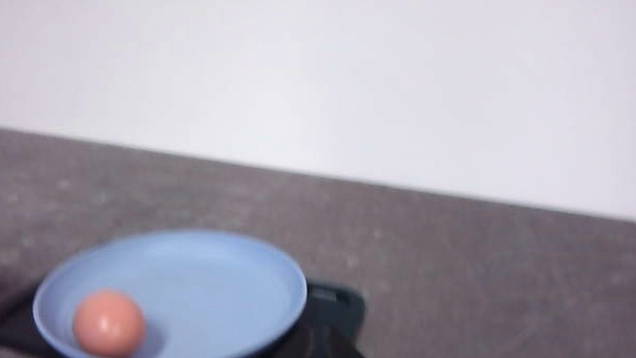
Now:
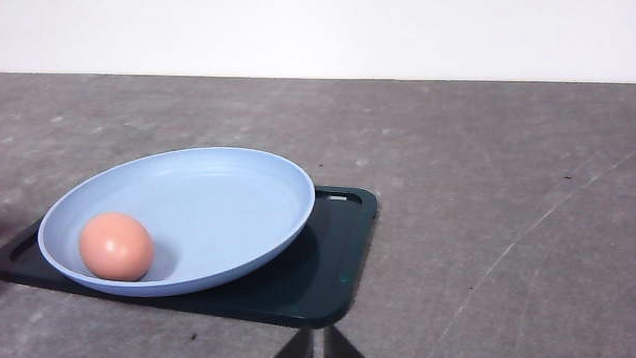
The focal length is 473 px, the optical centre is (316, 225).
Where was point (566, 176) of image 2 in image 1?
[542, 300]
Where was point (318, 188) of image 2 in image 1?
[309, 282]
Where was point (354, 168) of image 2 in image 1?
[345, 267]
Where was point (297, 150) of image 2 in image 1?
[292, 242]
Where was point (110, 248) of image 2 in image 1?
[104, 326]
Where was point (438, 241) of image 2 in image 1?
[419, 351]
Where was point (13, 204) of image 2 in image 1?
[9, 264]
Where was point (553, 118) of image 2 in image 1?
[532, 240]
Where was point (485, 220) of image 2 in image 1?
[465, 335]
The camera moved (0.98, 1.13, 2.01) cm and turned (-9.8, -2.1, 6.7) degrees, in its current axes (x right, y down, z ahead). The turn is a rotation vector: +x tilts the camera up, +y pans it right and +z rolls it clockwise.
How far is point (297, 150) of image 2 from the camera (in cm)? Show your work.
In image 1: (292, 242)
Lens distortion: small
Without the rotation = (292, 242) rotated by (9.8, 2.1, -6.7) degrees = (307, 163)
Disparity in y = 163 - 150 = 13 px
Pixels from centre = 163 - 225 = -62 px
Depth = (focal length × move down - pixels from centre × move ahead) / disparity = (473 × 1.13 - (-62) × 2.01) / 13 = (534.49 - (-124.62)) / 13 = 659.11 / 13 = 50.7 cm
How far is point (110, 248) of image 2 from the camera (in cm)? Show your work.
In image 1: (104, 326)
Lens distortion: small
Without the rotation = (104, 326) rotated by (9.8, 2.1, -6.7) degrees = (137, 265)
Disparity in x = 137 - 110 = 27 px
Pixels from centre = 137 - 316 = -179 px
Depth = (focal length × move right - pixels from centre × move ahead) / disparity = (473 × 0.98 - (-179) × 2.01) / 27 = (463.54 - (-359.79)) / 27 = 823.33 / 27 = 30.5 cm
